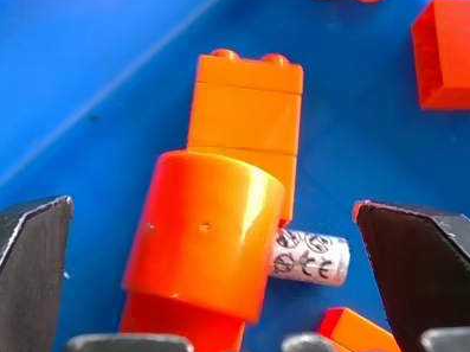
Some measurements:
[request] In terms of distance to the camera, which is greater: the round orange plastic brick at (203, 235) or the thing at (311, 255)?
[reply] The thing at (311, 255)
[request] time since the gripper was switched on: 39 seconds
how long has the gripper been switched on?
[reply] it's been on for 39 seconds.
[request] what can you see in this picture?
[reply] there are orange and red toy bricks, a rounded orange-red piece and a small white cylinder with black drawings on a blue surface, with dark gripper parts at the edges.
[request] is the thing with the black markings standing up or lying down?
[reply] it's lying down on its side.
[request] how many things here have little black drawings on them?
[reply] just one thing has black drawings on it.
